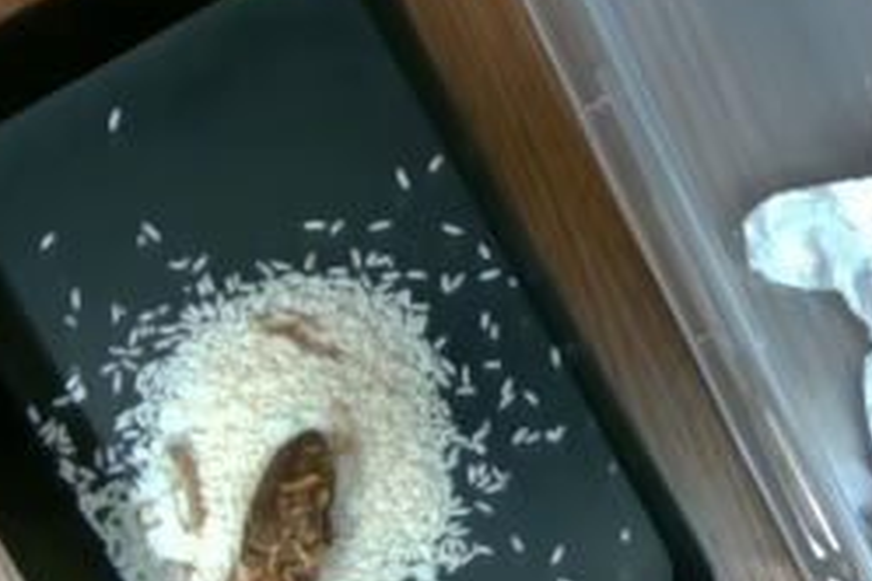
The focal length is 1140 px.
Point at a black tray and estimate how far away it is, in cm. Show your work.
Position in the image: (229, 40)
Opposite edges: (0, 534), (520, 244)
Span in the image = sqrt((520 - 0)**2 + (534 - 244)**2) = 595 px
Physical span ~ 19.0 cm
Distance from the camera = focal length * physical span / span in the image = 1140 * 19.0 / 595 = 36.4 cm
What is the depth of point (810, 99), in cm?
37.8
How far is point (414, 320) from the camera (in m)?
0.38
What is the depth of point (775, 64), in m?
0.38
